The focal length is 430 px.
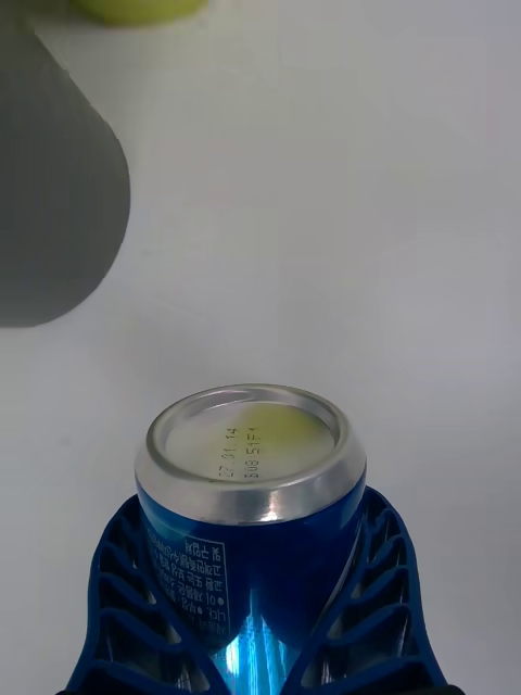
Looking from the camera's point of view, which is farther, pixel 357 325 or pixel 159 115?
pixel 159 115

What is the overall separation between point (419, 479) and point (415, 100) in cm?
20.3

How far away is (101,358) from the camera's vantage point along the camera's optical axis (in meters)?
0.265

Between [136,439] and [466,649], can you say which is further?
[136,439]

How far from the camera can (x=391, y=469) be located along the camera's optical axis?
22.0cm

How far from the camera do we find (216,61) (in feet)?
0.855

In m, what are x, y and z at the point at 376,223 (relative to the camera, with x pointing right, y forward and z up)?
(0.064, 0.232, 0.069)

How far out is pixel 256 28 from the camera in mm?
256

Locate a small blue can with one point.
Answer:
(250, 456)

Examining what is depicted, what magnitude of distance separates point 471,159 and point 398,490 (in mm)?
176

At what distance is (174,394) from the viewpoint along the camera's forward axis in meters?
0.252

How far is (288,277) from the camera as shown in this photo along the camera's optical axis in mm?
241

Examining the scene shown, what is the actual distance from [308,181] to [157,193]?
0.306ft

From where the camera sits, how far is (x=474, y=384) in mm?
213

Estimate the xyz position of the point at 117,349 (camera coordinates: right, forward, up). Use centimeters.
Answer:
(-8.7, 26.3, 0.0)

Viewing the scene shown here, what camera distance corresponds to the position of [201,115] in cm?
26.1

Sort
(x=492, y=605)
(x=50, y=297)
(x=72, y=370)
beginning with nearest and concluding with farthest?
(x=492, y=605) → (x=50, y=297) → (x=72, y=370)

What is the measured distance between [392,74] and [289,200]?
0.089m
